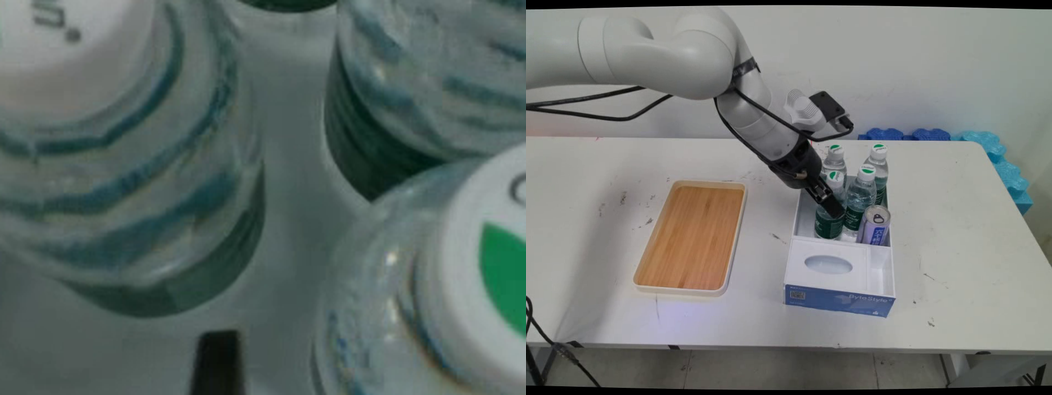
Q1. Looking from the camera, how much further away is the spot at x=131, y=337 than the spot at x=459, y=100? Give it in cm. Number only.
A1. 10.7

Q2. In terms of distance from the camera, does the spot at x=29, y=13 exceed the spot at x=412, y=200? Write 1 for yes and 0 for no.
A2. 0

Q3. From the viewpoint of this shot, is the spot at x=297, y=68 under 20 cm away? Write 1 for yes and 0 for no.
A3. 0

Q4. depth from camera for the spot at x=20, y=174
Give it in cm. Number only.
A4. 17.9

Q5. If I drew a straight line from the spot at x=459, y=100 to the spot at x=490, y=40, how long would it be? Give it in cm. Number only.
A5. 2.0

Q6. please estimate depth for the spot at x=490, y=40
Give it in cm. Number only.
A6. 18.9

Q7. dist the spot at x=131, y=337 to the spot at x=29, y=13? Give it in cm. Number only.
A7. 18.7

